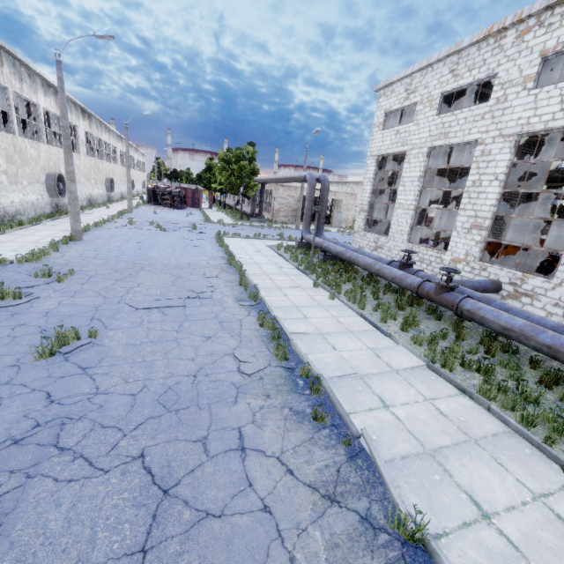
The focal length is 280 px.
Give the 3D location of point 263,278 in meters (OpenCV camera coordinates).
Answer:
(-0.82, -0.18, 12.79)

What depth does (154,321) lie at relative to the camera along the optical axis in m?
7.73

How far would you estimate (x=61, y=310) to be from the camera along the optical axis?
25.4 ft

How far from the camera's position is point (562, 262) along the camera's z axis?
9.72 meters

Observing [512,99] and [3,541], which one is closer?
[3,541]

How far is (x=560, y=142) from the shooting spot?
960 inches

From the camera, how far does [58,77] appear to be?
13477mm

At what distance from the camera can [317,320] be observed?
353 inches

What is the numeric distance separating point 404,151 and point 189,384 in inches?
689

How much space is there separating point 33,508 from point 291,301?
7.98 metres

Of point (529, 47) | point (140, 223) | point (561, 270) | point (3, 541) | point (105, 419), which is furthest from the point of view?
point (140, 223)

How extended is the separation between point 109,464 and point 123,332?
3.81m

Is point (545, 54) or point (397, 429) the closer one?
point (397, 429)

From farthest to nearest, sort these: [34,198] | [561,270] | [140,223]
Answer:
[140,223] → [34,198] → [561,270]

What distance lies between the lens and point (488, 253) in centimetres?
1577

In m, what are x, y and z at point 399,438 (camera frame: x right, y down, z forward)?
(1.97, 2.62, 4.72)

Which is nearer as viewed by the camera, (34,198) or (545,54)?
(545,54)

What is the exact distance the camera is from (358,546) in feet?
10.4

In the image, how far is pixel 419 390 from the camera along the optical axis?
237 inches

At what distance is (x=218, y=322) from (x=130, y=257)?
8168 millimetres

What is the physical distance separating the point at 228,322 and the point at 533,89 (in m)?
14.1

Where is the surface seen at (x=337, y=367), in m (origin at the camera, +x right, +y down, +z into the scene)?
(1.28, 1.97, 6.46)

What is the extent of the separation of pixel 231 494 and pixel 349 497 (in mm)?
1531
